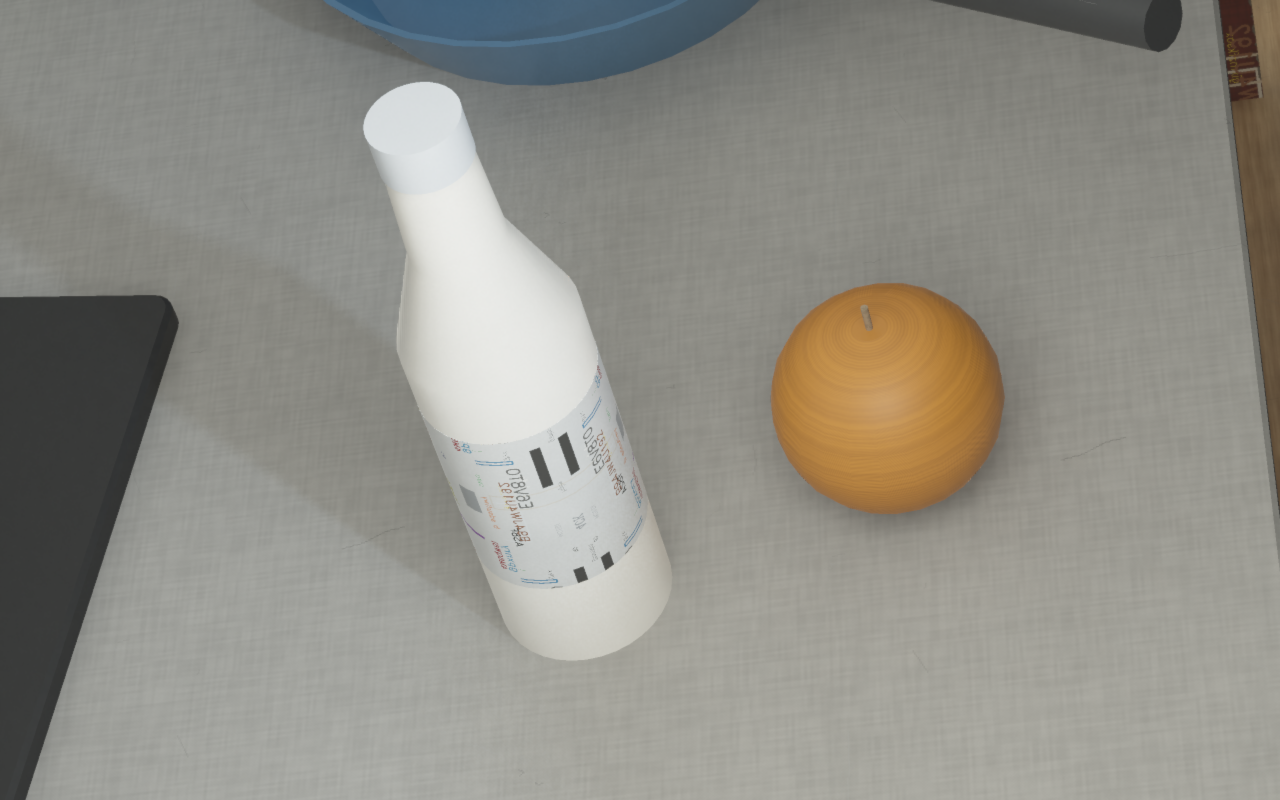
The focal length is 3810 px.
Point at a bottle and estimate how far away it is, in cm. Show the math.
Location: (514, 396)
Opposite edges: (416, 401), (593, 338)
Size in the image = √((593 - 416)² + (401 - 338)²) = 188 px
Physical size ≈ 5.9 cm
Depth = focal length · physical size / size in the image = 3810 · 5.9 / 188 = 119.6 cm
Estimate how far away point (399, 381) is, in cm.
137.8
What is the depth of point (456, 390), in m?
1.177
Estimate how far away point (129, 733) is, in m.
1.299
